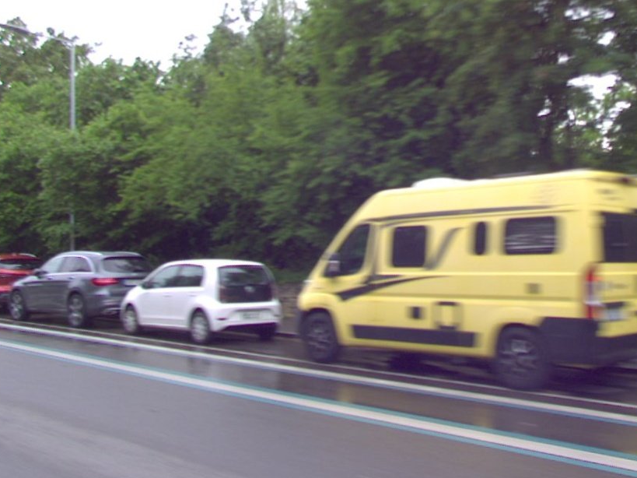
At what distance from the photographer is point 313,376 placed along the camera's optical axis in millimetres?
17517

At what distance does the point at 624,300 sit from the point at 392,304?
3.02 meters

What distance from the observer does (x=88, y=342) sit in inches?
593

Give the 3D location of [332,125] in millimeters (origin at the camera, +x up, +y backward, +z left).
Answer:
(2257, -15943, -318)

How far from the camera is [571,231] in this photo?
8.27 metres

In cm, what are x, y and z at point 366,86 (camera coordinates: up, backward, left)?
(317, -1666, -107)

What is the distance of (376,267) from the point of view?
34.2 feet

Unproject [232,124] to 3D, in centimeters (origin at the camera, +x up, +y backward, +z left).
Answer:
(287, -2028, 218)

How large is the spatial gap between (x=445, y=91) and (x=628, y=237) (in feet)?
28.2

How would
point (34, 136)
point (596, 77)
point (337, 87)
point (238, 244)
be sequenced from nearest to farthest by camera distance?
1. point (596, 77)
2. point (337, 87)
3. point (238, 244)
4. point (34, 136)

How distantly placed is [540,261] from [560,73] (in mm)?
5025

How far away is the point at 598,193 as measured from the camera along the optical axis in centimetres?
829

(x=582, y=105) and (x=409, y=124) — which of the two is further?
(x=409, y=124)

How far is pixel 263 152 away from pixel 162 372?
22.8 ft

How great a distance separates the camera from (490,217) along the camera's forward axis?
29.9ft

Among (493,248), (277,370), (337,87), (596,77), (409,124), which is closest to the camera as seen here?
(493,248)

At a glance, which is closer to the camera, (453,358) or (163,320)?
(453,358)

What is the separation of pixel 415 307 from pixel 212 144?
970cm

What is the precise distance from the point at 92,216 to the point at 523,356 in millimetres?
17251

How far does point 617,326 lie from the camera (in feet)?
27.5

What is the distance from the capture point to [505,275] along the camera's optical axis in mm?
8864

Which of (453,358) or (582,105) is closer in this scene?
(453,358)

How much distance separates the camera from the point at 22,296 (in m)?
19.0
